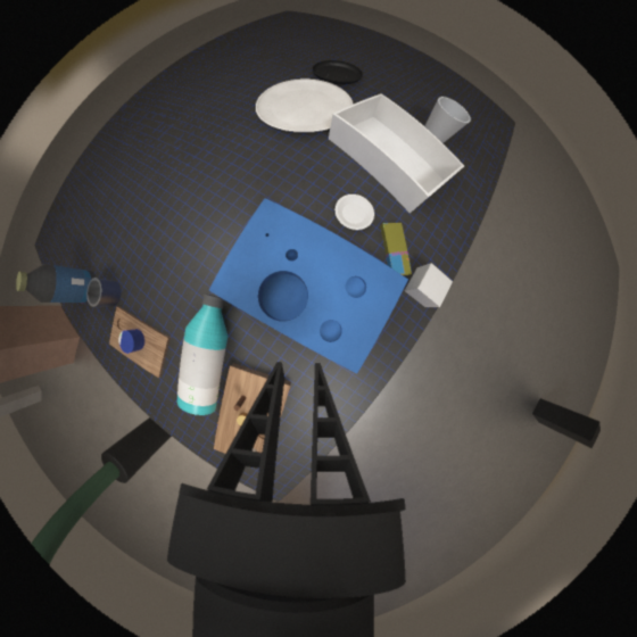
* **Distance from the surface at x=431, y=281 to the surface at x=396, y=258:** 6 centimetres
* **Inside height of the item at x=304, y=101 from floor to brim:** 1 centimetre
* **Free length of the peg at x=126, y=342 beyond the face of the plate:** 3 centimetres
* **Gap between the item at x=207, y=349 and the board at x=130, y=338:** 5 centimetres
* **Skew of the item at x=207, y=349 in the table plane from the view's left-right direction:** 75 degrees
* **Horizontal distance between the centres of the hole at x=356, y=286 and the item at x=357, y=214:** 12 centimetres
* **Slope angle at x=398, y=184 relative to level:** 90 degrees
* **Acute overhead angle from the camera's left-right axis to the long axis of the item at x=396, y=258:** 81 degrees
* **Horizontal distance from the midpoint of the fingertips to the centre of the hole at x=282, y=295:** 6 centimetres
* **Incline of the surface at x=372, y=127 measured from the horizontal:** 0 degrees
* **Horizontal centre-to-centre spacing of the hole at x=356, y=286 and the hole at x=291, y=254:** 8 centimetres
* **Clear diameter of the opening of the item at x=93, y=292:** 4 centimetres
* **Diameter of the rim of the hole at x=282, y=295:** 5 centimetres
